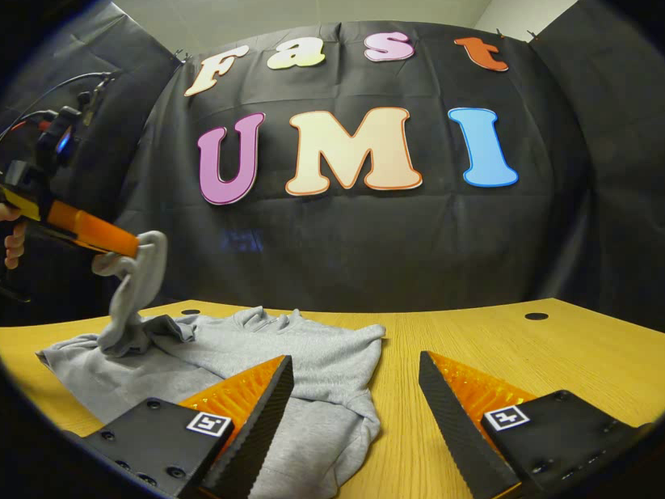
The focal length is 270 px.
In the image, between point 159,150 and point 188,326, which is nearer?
point 188,326

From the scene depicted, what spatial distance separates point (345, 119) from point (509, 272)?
0.691m

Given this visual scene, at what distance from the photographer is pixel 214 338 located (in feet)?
1.365

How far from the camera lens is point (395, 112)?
0.644 meters

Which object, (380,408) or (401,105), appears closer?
(380,408)

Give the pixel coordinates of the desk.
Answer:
(564, 348)

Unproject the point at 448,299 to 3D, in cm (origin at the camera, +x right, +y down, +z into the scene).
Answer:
(31.1, 15.6, 63.8)

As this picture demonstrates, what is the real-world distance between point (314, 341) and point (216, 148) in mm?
744

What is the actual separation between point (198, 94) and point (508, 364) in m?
1.319

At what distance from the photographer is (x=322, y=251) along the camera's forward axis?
69.9cm

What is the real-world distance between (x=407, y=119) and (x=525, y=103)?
463 millimetres

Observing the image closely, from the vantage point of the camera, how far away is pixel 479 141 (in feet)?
1.968

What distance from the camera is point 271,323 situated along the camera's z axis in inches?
20.67

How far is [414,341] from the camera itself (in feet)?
1.445

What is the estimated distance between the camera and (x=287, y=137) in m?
0.705

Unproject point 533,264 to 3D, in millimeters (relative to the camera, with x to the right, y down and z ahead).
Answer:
(578, 54, 584)

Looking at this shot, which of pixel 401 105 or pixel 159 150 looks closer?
pixel 401 105

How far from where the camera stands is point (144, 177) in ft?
2.597

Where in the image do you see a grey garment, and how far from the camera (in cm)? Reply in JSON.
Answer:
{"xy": [289, 348], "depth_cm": 38.2}
